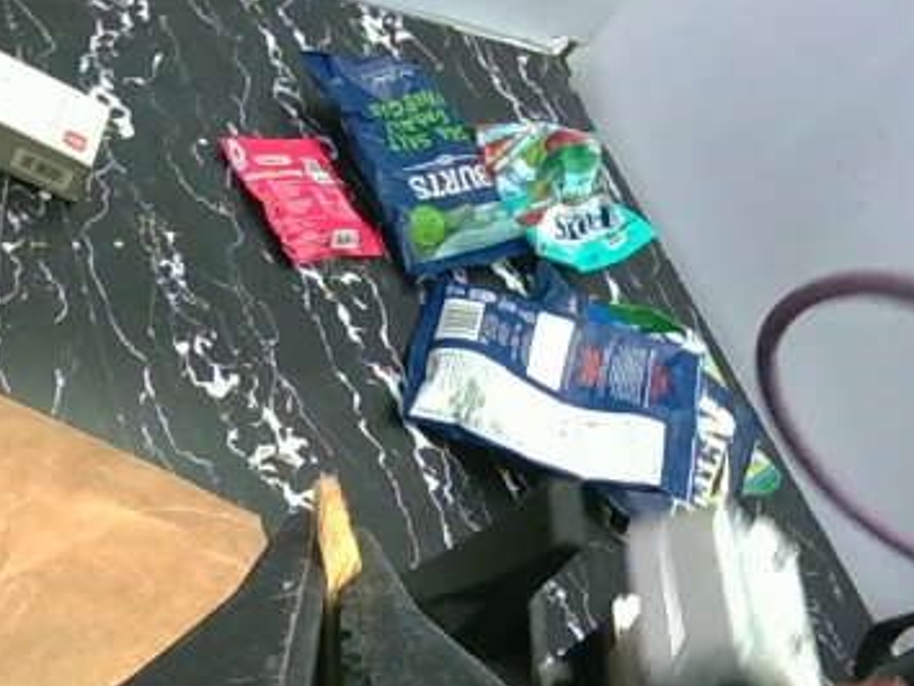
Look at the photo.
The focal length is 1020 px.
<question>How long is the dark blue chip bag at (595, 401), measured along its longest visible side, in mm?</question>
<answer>190</answer>
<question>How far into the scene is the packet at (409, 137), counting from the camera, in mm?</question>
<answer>741</answer>
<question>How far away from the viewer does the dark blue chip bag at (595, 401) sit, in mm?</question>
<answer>661</answer>
